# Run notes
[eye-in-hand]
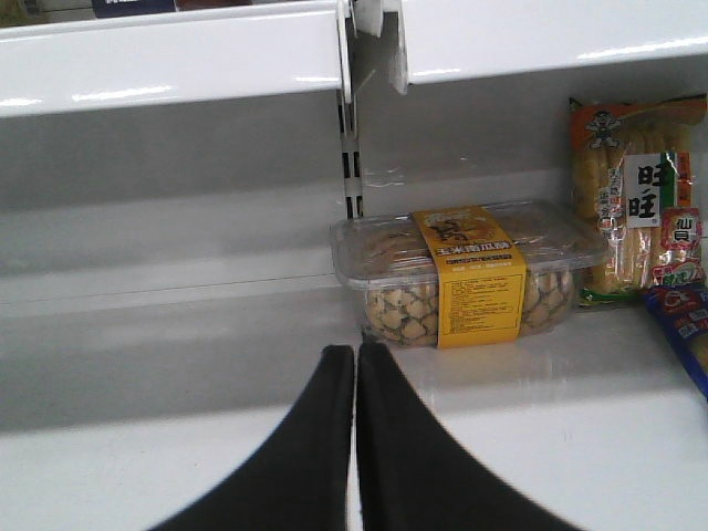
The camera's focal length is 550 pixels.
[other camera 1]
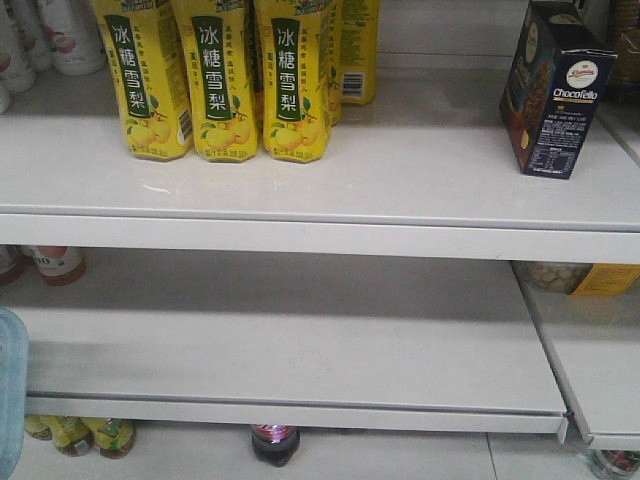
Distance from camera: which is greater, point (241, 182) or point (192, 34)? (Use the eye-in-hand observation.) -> Point (241, 182).
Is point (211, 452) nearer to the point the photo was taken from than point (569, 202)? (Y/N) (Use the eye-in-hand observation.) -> Y.
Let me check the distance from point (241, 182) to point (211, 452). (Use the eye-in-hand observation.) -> Roughly 28.0 centimetres.
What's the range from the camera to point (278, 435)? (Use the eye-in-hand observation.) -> Roughly 8.1 centimetres.
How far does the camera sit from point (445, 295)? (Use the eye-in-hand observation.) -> Roughly 45.3 centimetres.
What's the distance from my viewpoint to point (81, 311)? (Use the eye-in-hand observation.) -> Roughly 62.8 centimetres.
